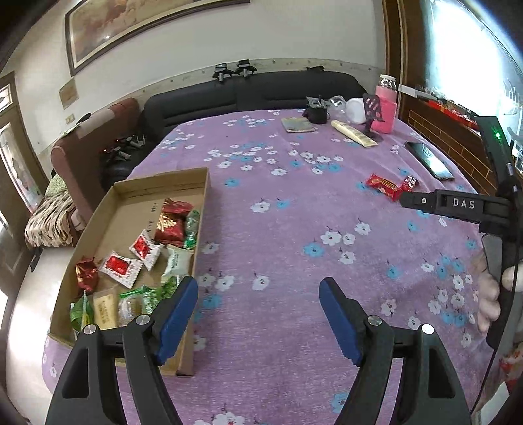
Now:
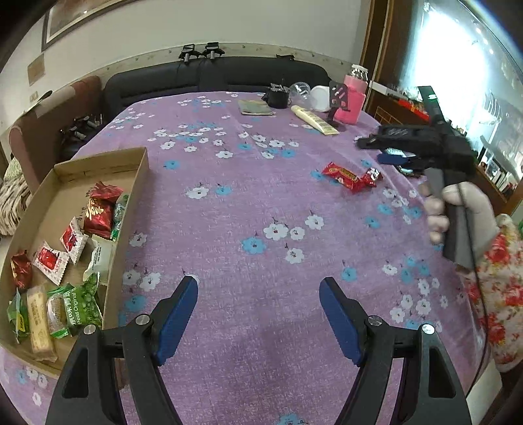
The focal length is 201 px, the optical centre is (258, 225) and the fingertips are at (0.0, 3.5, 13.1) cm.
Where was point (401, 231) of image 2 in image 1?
[438, 233]
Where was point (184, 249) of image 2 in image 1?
[254, 255]
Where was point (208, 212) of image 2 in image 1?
[272, 223]
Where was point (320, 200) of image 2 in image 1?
[366, 209]
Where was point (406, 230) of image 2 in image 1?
[441, 231]
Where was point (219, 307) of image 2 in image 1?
[287, 301]
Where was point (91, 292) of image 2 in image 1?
[170, 292]
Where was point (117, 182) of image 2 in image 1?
[184, 199]
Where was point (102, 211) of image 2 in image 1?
[174, 224]
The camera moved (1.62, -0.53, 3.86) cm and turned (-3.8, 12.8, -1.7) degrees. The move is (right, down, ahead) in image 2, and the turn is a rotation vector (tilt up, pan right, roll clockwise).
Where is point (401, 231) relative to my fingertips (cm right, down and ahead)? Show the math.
In image 1: (438, 233)
Lens distortion: too large to triangulate
Estimated depth ≈ 23.5 cm
Right of the camera ≈ 20.6 cm
Down from the camera ≈ 0.8 cm
Offset = (right, down, depth) − fingertips = (20.6, 0.8, 23.5) − (0.0, 3.5, 13.1) = (20.6, -2.7, 10.4) cm
Between the fingers? no
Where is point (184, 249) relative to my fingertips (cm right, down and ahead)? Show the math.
In image 1: (254, 255)
Lens distortion: too large to triangulate
Estimated depth ≈ 19.1 cm
Right of the camera ≈ -7.4 cm
Down from the camera ≈ 2.4 cm
Offset = (right, down, depth) − fingertips = (-7.4, 2.4, 19.1) − (0.0, 3.5, 13.1) = (-7.4, -1.1, 6.0) cm
Between the fingers? no
